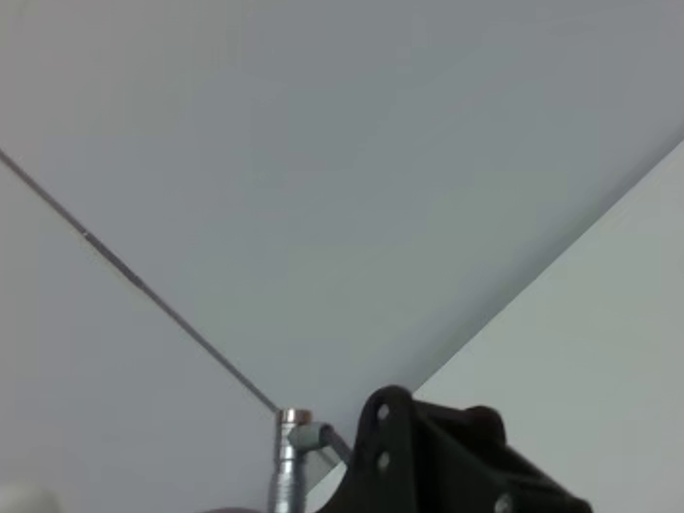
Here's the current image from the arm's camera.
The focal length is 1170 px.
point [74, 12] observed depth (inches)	24.3
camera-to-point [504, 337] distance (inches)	28.4
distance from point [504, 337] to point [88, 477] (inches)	10.2
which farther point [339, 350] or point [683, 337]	point [339, 350]
